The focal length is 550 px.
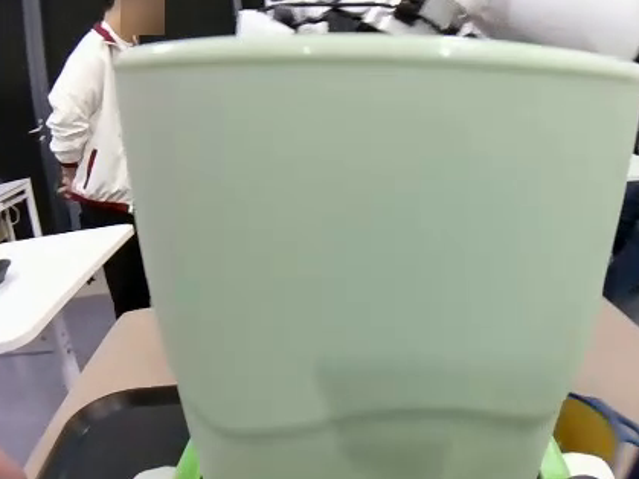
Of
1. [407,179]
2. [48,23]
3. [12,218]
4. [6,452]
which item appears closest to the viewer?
[407,179]

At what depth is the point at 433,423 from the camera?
7.7 cm

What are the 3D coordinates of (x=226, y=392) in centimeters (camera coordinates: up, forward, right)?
(-2.2, 7.7, -1.4)

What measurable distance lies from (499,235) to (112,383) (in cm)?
54.6

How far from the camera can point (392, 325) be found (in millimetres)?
70

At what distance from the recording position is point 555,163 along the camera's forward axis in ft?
0.20

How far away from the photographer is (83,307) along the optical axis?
120.47 inches

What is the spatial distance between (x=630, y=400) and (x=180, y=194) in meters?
0.45

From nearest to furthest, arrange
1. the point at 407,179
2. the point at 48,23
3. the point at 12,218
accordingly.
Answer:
the point at 407,179 < the point at 12,218 < the point at 48,23

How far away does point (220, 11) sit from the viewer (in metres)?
4.27

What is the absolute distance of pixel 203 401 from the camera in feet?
0.26

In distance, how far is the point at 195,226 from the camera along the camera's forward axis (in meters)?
0.07

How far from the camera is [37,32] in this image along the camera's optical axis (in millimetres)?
4247

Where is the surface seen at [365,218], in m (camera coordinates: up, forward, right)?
(0.002, 0.064, 0.005)

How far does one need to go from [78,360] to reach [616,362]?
98.61 inches

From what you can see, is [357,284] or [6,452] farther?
[6,452]

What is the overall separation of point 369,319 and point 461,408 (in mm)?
21

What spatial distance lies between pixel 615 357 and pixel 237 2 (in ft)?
14.52

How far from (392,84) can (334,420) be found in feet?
0.15

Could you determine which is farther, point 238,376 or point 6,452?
point 6,452

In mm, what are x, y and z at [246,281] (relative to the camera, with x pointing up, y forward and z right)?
(-5, 69, -9)

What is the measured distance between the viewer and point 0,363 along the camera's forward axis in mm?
2508

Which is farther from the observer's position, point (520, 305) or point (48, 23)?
point (48, 23)
